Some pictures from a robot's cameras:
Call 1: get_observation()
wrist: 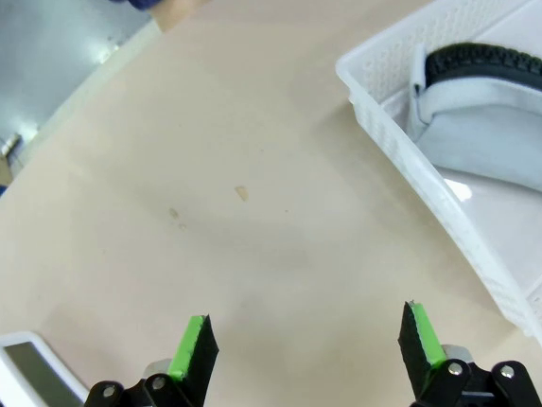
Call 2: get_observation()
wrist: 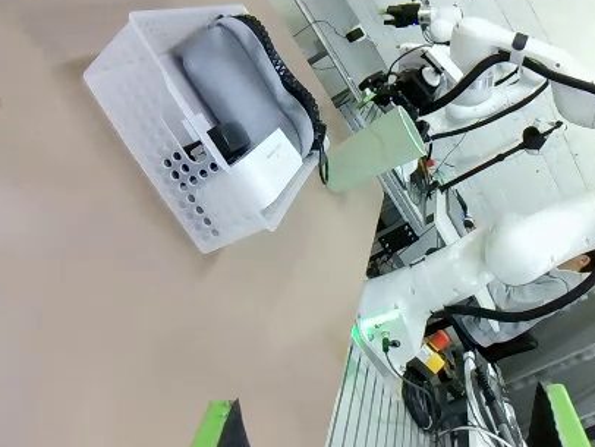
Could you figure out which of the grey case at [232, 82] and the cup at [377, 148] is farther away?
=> The cup is the farther one.
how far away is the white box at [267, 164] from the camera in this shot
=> Estimated at 0.49 meters.
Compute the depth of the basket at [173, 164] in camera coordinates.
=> The camera is 0.43 meters from the basket at [173, 164].
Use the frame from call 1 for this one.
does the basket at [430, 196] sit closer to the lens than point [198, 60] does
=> yes
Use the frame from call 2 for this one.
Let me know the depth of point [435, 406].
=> Estimated at 1.14 meters.
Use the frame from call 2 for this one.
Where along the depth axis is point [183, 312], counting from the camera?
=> I'd estimate 0.41 meters.
